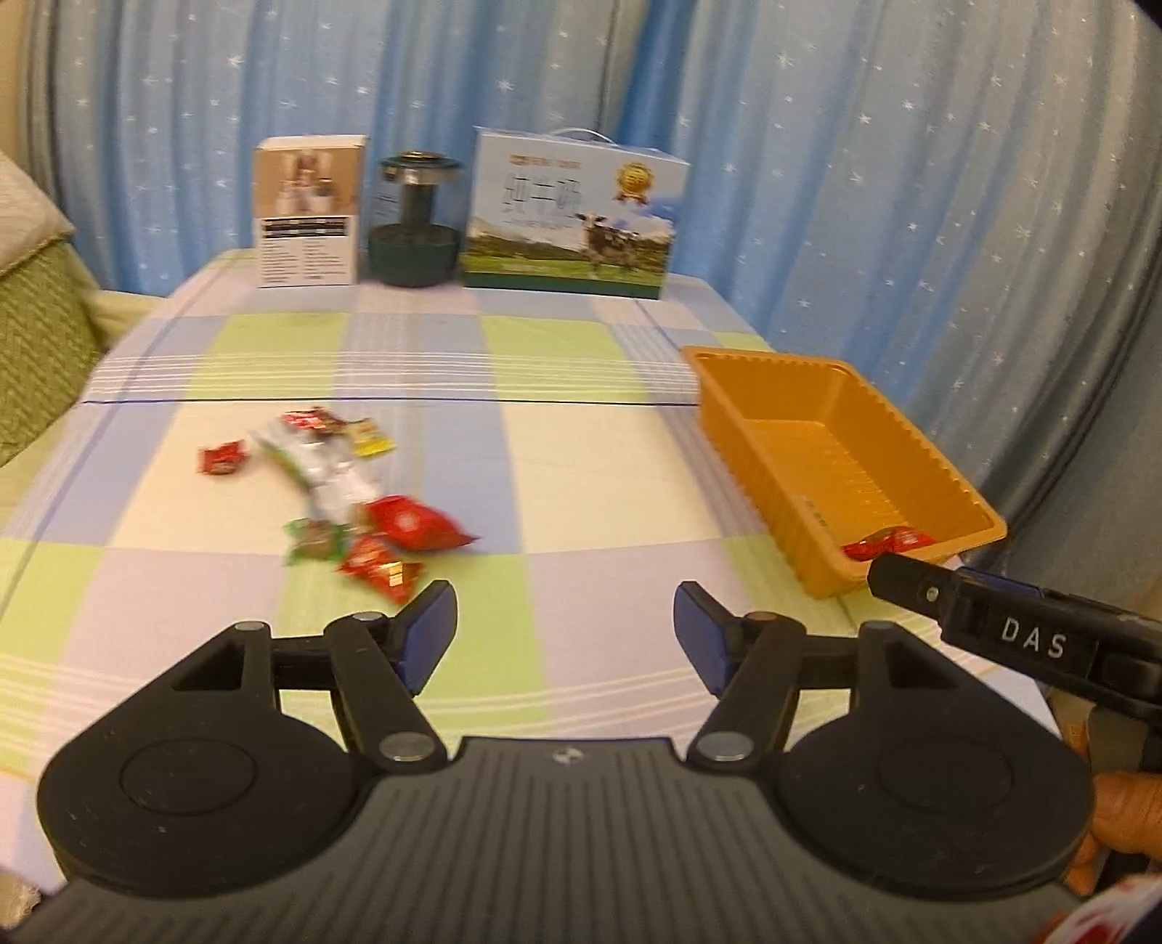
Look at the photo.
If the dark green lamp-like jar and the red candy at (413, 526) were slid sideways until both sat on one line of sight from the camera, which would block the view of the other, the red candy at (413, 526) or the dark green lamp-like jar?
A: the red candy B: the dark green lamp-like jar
A: the red candy
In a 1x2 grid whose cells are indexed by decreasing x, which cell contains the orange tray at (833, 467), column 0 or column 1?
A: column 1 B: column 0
B: column 0
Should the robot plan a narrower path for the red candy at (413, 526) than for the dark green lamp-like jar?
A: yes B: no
A: yes
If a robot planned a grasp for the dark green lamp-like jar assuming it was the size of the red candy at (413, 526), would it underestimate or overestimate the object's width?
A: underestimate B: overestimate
A: underestimate
